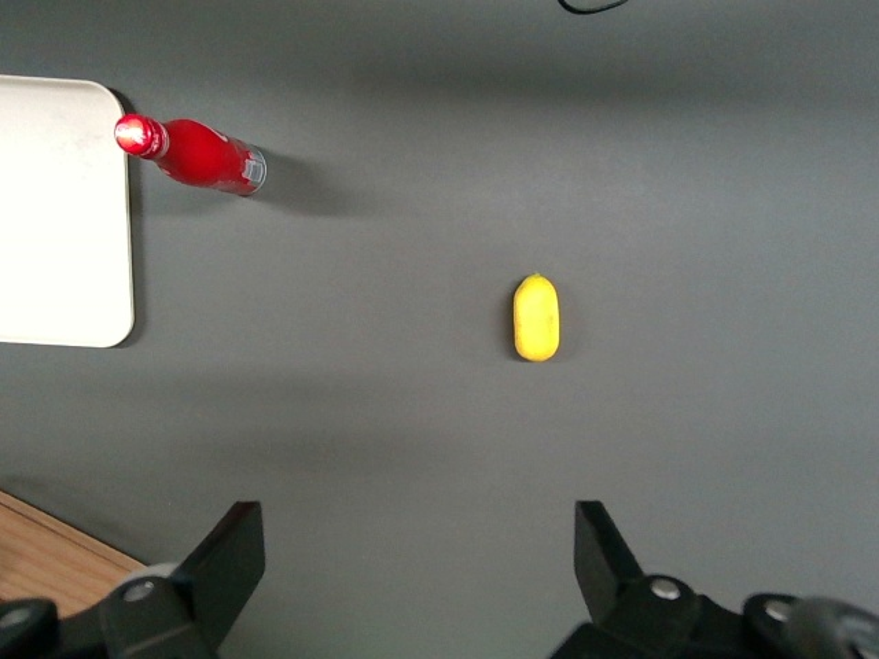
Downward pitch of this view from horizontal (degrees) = 81
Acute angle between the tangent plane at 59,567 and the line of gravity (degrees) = 51
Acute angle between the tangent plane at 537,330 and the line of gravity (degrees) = 87
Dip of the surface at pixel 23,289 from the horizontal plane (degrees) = 0
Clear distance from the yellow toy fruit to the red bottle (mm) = 269
